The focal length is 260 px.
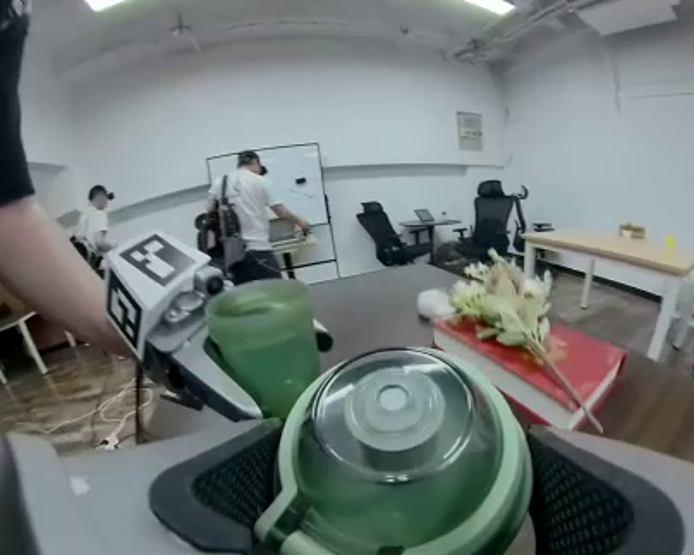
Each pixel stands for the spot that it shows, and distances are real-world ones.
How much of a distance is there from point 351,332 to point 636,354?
565 mm

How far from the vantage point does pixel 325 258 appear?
3.271m

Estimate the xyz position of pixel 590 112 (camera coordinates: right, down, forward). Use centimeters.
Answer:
(266.8, -206.0, 194.0)

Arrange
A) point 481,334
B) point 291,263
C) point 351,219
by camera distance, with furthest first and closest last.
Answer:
point 351,219
point 291,263
point 481,334

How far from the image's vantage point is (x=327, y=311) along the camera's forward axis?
697 mm

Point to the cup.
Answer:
(265, 346)

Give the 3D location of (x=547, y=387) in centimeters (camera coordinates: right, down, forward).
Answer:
(22.1, 12.3, 21.9)

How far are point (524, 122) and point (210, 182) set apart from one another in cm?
417.2

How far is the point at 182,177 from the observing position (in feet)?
9.103

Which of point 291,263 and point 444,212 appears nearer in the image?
point 291,263

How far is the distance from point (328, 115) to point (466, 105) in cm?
198.0

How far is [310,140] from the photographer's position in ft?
9.763

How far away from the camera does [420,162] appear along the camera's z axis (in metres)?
3.279

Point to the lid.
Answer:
(395, 468)

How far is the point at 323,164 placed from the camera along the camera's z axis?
10.094 ft

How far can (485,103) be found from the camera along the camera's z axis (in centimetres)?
318.5

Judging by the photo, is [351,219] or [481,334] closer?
[481,334]

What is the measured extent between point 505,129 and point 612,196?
6.690ft

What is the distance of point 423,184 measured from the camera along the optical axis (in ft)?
11.162
